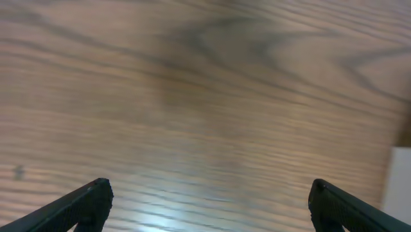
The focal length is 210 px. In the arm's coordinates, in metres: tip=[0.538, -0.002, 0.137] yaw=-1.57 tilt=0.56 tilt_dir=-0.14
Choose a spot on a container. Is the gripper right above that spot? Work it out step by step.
Container: at (399, 187)
Spot straight below the gripper: (194, 158)
Gap right in the picture ~ 0.240 m
Gap up in the picture ~ -0.032 m
Picture right, in the arm's axes = (cos(yaw), sin(yaw)) = (cos(-1.57), sin(-1.57)) = (0.001, -1.000)
Picture up, in the arm's axes = (-sin(yaw), cos(yaw)) = (1.000, 0.001)
Move = gap right * picture right + gap up * picture up = 0.240 * (0.001, -1.000) + (-0.032) * (1.000, 0.001) = (-0.032, -0.240) m
New position = tip + move = (0.538, -0.002) + (-0.032, -0.240) = (0.506, -0.242) m
Length of the move = sqrt((-0.032)**2 + (-0.240)**2) = 0.242 m
Lined up (within 0.02 m)? 0.242 >= 0.02, so no
